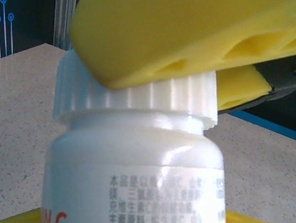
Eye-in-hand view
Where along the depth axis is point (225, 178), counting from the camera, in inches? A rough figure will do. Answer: 17 in
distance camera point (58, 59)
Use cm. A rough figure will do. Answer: 67 cm
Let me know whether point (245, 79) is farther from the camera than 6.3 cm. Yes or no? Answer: yes
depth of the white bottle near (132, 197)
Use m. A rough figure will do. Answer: 0.05 m
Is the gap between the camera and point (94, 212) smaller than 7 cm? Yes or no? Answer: yes
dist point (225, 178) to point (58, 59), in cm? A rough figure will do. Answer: 47 cm
